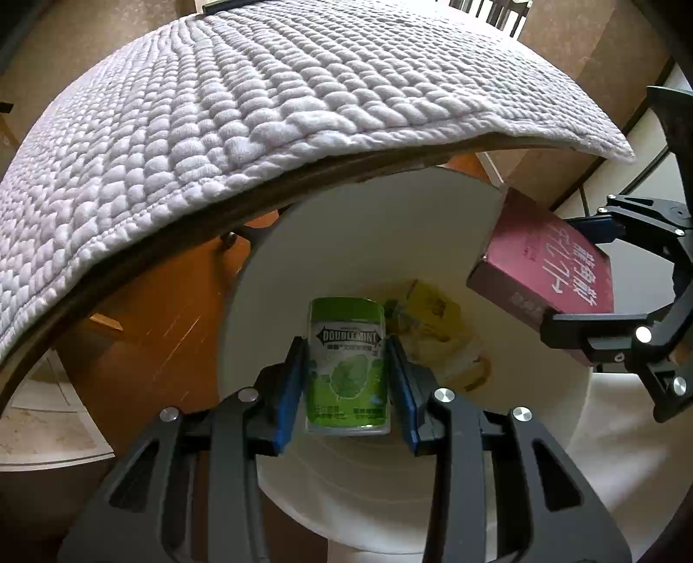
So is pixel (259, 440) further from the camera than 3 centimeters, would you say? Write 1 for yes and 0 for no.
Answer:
1
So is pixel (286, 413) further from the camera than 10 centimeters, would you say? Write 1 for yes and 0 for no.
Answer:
0
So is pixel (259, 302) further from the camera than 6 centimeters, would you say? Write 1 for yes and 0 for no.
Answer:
1
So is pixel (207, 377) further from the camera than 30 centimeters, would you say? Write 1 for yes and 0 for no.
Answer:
1
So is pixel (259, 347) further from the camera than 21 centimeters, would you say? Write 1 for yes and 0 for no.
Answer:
0
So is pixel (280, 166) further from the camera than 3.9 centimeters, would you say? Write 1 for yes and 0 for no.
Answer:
1
